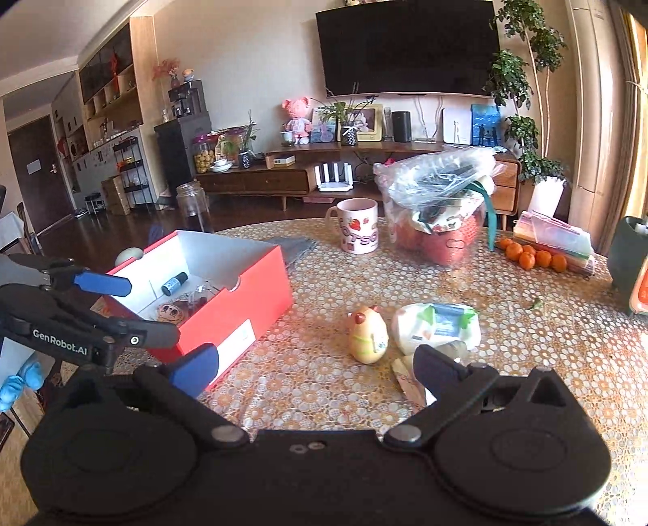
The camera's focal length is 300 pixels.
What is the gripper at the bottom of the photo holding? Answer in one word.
Nothing
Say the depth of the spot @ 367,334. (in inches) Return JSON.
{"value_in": 13}
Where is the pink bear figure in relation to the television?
The pink bear figure is on the cabinet, below and to the left of the television.
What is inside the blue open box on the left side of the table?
The open box is red, not blue; it holds a small dark blue cylinder and some other small items.
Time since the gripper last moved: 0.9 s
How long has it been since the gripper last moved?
0.9 s
